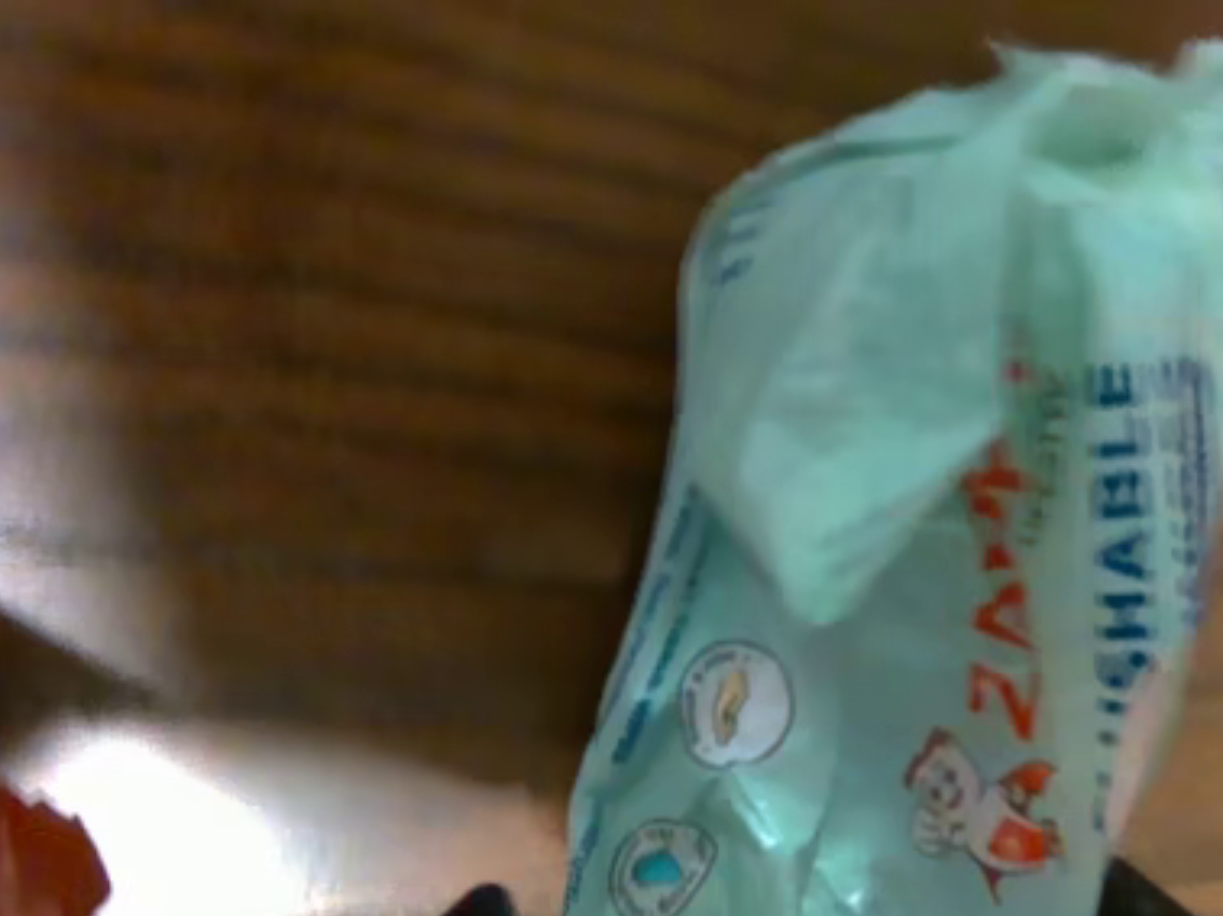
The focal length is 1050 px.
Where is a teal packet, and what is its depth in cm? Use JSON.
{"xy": [972, 273], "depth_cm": 8.5}
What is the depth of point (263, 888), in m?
0.10
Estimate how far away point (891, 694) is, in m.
0.08
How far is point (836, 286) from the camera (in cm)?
8.4
